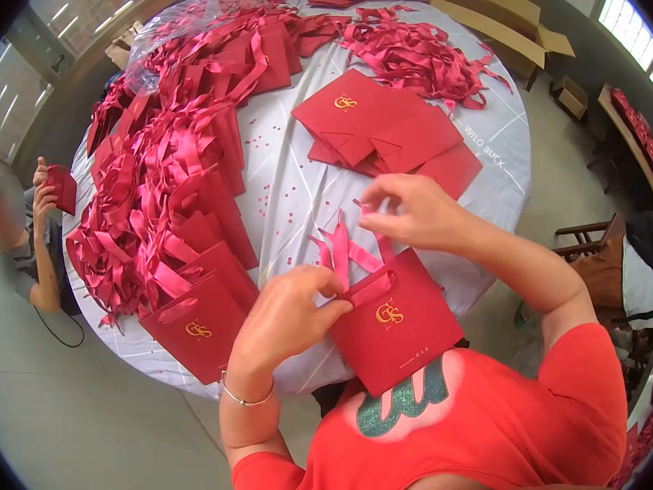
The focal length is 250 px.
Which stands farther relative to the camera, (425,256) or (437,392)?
(425,256)

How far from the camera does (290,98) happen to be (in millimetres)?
414

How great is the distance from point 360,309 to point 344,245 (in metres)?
0.086

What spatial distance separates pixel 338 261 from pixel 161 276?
21.3 cm

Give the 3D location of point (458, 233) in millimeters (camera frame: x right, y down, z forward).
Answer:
(126, -11, 215)

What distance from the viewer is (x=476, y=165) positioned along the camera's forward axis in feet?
1.101

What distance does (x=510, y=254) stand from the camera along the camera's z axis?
21.6 cm

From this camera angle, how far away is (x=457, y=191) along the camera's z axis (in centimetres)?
32.5

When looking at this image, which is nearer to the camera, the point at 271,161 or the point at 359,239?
the point at 359,239

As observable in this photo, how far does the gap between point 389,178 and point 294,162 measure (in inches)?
6.86

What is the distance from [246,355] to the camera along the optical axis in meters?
0.200

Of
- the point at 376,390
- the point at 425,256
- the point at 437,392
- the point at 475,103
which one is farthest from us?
the point at 475,103

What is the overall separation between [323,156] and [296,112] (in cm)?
8.6

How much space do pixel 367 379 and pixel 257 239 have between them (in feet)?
0.762

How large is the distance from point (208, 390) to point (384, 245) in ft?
1.054

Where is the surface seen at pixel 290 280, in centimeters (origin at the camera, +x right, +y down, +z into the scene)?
(-3.2, 3.1, 21.9)

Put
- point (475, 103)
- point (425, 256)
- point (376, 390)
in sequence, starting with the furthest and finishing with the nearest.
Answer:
point (475, 103)
point (425, 256)
point (376, 390)

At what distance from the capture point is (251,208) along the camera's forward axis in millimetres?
352

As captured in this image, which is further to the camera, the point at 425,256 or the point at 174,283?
the point at 425,256

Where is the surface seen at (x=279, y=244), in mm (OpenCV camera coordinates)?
(-63, -1, 335)

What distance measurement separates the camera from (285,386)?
28.5cm

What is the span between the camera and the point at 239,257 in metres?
0.312

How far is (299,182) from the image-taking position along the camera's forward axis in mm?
356
